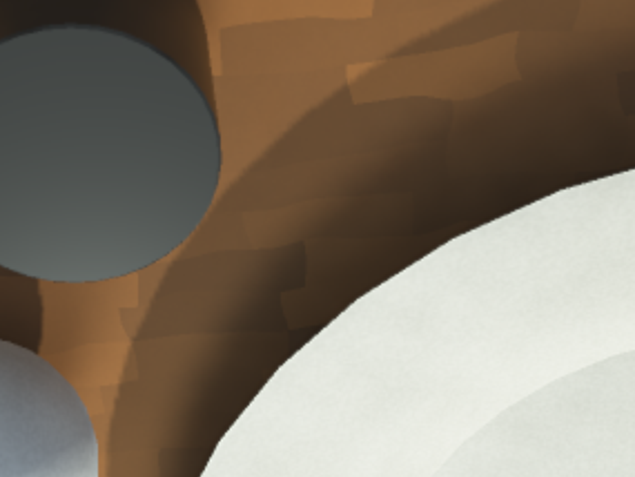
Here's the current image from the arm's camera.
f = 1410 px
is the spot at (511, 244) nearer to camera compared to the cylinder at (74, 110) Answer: No
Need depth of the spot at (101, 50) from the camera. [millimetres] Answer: 176 mm
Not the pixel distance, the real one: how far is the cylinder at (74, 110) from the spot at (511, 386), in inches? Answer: 4.1 in
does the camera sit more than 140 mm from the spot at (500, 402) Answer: Yes
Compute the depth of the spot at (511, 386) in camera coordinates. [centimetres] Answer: 25.1 cm
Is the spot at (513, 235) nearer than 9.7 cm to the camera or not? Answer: No
